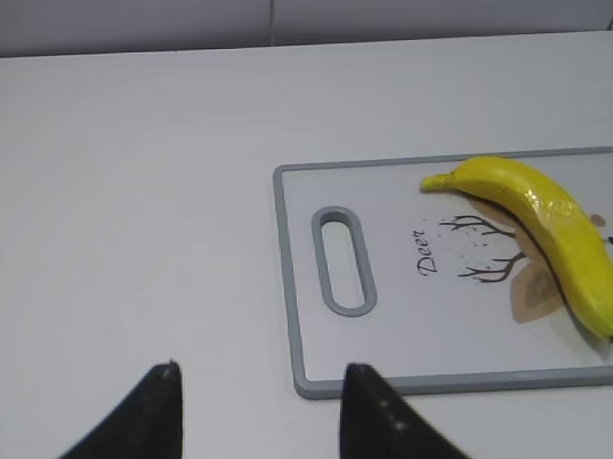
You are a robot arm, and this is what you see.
Measure the sideways offset of the slot handle near (x=345, y=260) from the jaws. Give it in cm. A rough figure will do. Answer: 7 centimeters to the right
The gripper must shift which way to line up with the board near (x=289, y=286), left or right? Answer: right
How much more must the gripper move forward for its fingers to be level with the slot handle near (x=345, y=260)? Give it in cm. A rough figure will do. Answer: 32 centimeters
What is the depth gap between the gripper fingertips and the board near (x=289, y=286), along the approach direction only? Give it in cm. A rough figure will do. Answer: 30 centimeters
